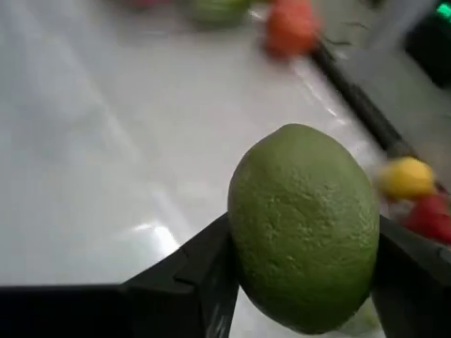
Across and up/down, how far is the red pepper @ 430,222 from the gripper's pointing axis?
Right by 16.4 cm, down by 11.2 cm

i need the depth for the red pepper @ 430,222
32.9 cm

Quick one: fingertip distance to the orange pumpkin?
35.9 cm

